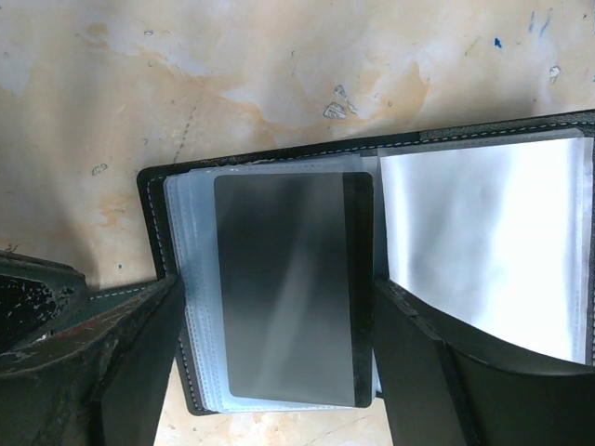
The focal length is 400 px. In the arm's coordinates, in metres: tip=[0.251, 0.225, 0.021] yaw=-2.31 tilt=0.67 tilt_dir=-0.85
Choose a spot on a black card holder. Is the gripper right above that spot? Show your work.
Black card holder: at (588, 123)
Going straight down, the gripper lands at: (275, 280)
Offset right in the image ≈ 0.115 m
Offset up in the image ≈ 0.058 m
Image right, in the arm's axes = (cos(yaw), sin(yaw)) = (cos(-2.31), sin(-2.31)) = (-0.674, -0.739)
Image up, in the arm's axes = (-sin(yaw), cos(yaw)) = (0.739, -0.674)
Move = offset right * image right + offset up * image up = 0.115 * (-0.674, -0.739) + 0.058 * (0.739, -0.674) = (-0.035, -0.124) m
Target = tip + move = (0.251, 0.225) + (-0.035, -0.124) = (0.216, 0.101) m
Distance to move = sqrt((-0.035)^2 + (-0.124)^2) = 0.129 m
Lined up (within 0.02 m)? 0.129 >= 0.02, so no
